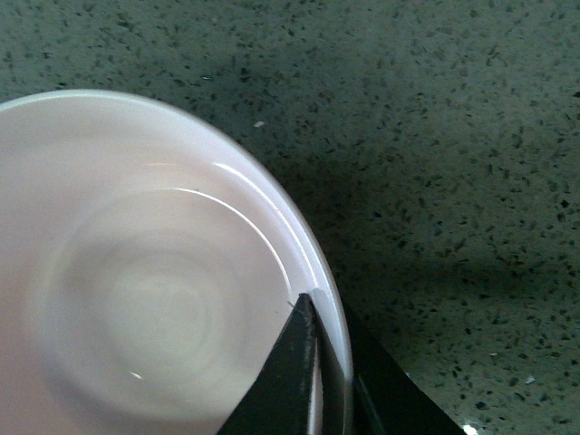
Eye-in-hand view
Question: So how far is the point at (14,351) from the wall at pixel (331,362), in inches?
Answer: 4.2

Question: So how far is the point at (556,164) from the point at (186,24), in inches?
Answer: 5.3

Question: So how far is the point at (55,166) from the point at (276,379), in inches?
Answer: 3.6

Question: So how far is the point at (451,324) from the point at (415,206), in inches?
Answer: 1.5

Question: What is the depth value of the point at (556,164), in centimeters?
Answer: 11.4

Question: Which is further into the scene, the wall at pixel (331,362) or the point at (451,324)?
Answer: point at (451,324)

